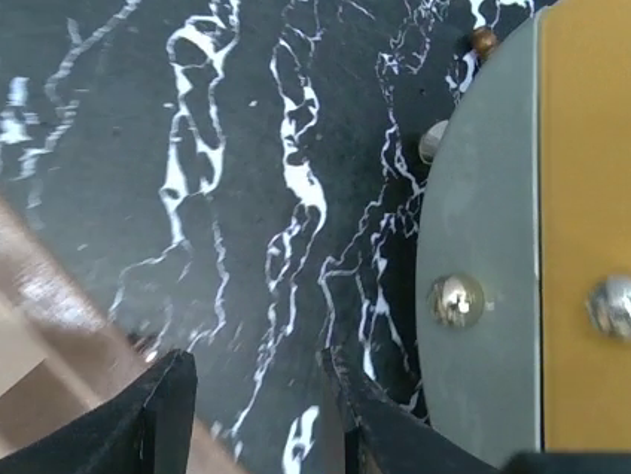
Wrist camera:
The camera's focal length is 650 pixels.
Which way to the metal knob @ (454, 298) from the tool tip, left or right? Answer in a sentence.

The side of the gripper that the metal knob @ (454, 298) is on is the right.

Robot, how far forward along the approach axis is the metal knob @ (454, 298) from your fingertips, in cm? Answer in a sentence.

To be level with the metal knob @ (454, 298), the gripper must still advance 8.2 cm.

